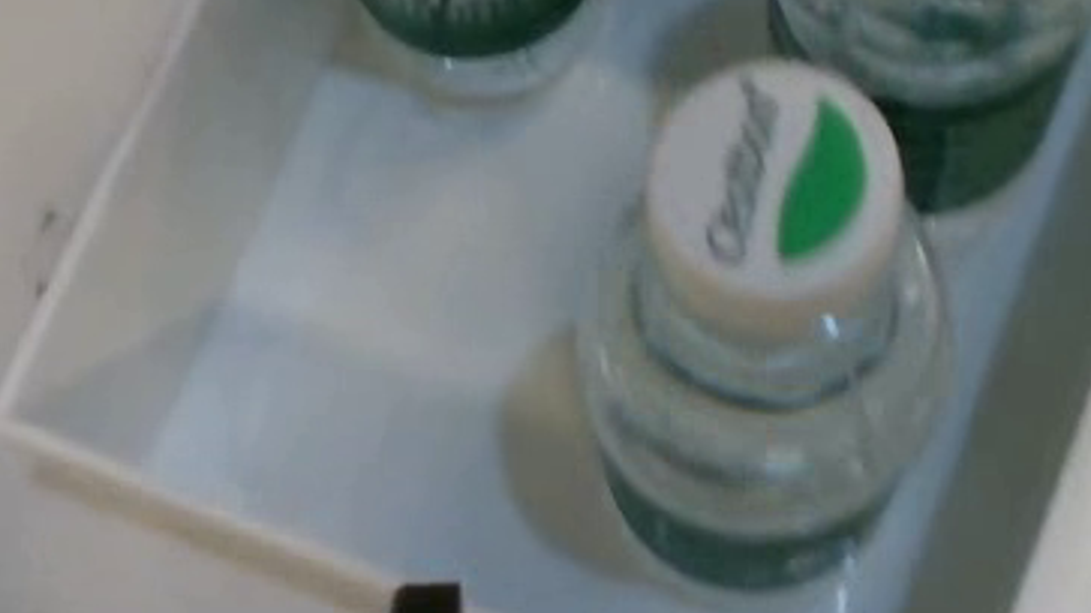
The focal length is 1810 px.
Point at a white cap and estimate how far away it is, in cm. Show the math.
Pixel: (776, 196)
Edges: (775, 64), (775, 341)
Apparent size = 341 − 64 = 277 px
Physical size ≈ 3.6 cm
Distance = focal length × physical size ÷ apparent size = 1810 × 3.6 ÷ 277 = 23.5 cm
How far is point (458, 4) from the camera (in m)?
0.383
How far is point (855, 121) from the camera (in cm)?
23.1
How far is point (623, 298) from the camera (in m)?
0.258
